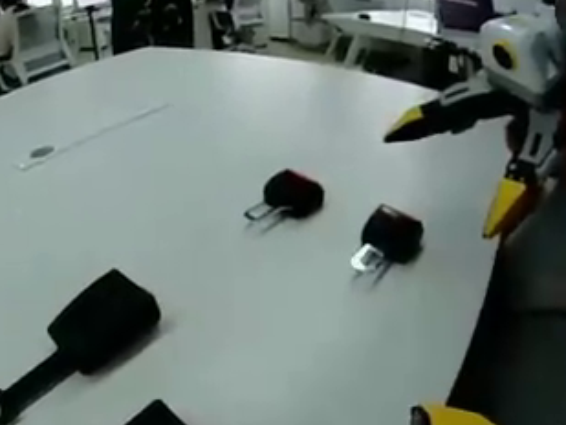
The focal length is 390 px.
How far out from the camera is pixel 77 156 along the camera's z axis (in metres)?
0.473

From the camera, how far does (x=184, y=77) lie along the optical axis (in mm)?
808

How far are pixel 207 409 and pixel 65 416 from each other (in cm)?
9.2

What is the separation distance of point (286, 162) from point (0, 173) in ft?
1.291

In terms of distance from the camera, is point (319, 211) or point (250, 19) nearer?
point (319, 211)

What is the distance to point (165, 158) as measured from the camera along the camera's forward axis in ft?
1.548

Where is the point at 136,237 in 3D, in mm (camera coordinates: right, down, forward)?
(-135, 23, 342)

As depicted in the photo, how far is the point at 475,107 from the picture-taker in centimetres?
31.7

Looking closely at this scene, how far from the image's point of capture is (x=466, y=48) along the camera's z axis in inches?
35.76

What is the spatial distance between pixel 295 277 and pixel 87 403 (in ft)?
0.607

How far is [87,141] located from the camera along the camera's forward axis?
51.2 centimetres

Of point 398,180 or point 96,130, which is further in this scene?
point 96,130

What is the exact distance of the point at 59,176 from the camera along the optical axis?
429 millimetres

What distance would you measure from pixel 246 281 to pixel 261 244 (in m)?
0.046

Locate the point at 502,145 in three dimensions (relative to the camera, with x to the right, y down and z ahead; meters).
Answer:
(0.373, -0.108, 0.568)

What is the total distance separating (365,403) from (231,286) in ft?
0.452

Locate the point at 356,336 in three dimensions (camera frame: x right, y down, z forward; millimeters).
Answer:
(56, 87, 268)

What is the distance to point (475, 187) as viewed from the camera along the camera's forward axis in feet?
1.474

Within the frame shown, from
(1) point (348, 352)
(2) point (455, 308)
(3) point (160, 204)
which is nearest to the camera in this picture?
(1) point (348, 352)

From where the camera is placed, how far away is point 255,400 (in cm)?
22.2

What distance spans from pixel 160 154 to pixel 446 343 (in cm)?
39.4

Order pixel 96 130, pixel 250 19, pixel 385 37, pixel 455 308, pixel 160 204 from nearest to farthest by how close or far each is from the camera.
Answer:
pixel 455 308 → pixel 160 204 → pixel 96 130 → pixel 385 37 → pixel 250 19

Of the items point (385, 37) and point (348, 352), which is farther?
point (385, 37)
